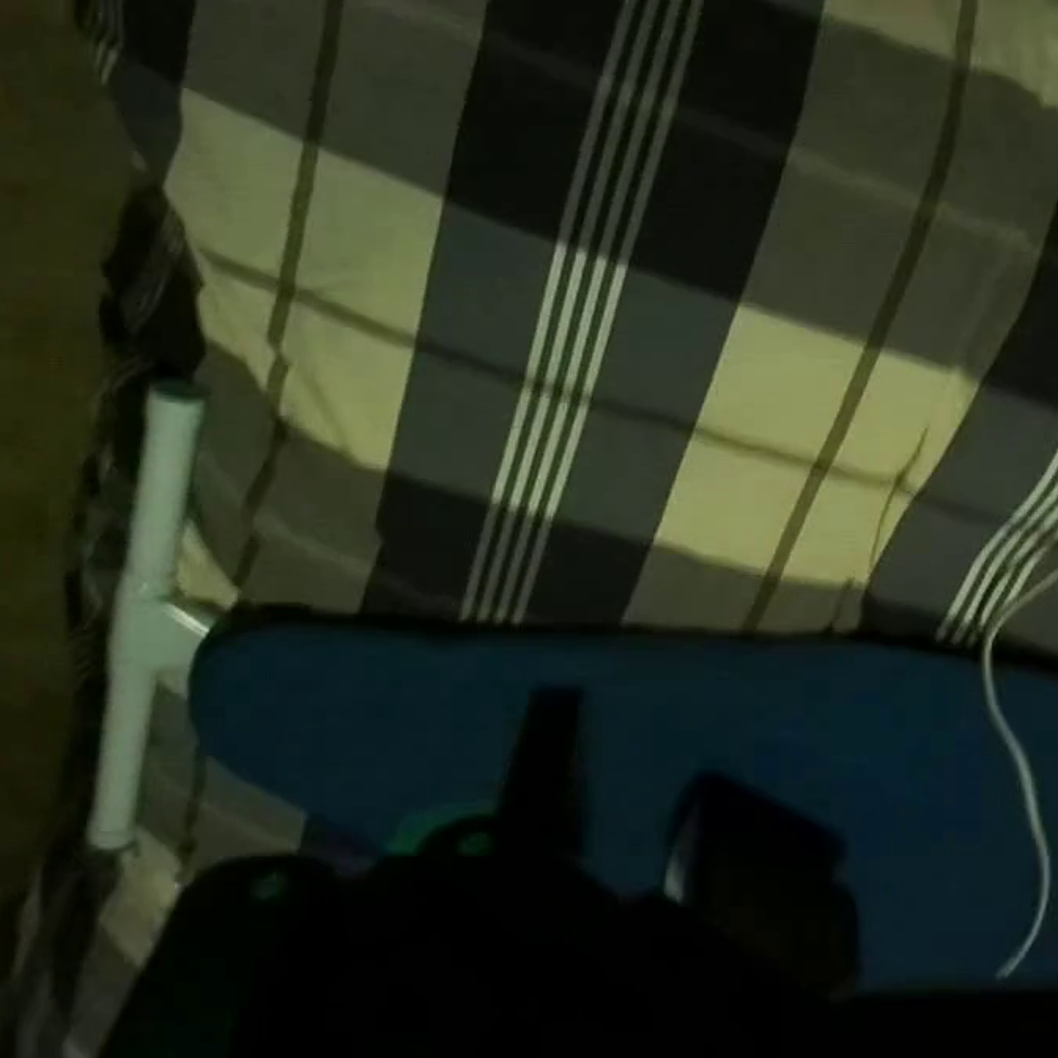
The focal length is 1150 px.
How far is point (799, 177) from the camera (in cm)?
57.8
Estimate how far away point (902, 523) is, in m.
0.685
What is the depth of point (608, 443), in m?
0.639
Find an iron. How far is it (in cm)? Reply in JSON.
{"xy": [773, 888], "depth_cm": 69.7}
